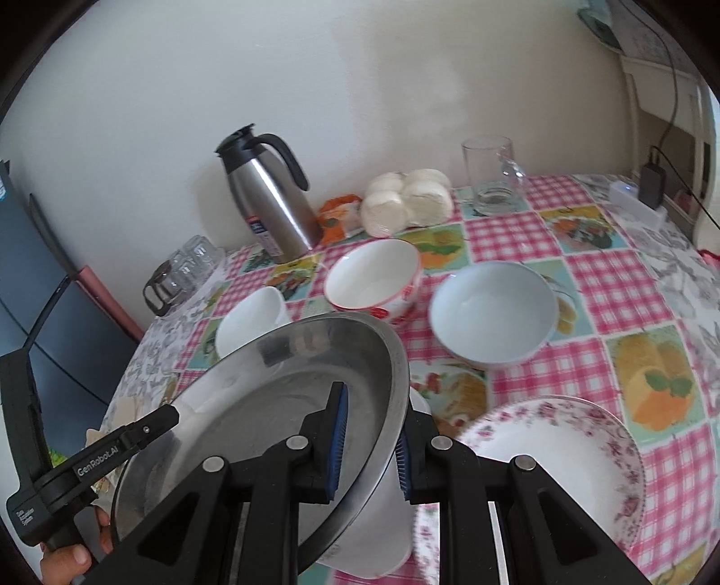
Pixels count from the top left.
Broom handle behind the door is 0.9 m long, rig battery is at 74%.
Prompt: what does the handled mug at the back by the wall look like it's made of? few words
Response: clear glass

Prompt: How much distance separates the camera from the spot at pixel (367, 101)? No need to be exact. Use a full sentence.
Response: In camera coordinates, the spot at pixel (367, 101) has a depth of 419 mm.

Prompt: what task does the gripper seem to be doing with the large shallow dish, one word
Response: Holding

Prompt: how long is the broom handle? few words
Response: 0.9 m

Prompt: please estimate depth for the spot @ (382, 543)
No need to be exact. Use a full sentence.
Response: The picture puts the spot @ (382, 543) at a depth of 157 mm.

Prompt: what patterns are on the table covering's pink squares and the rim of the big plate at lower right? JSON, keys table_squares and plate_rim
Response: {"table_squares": "checked", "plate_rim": "floral"}

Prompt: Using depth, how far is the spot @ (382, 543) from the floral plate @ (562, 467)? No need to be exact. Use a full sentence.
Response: The segment joining the spot @ (382, 543) and the floral plate @ (562, 467) has a length of 151 mm.

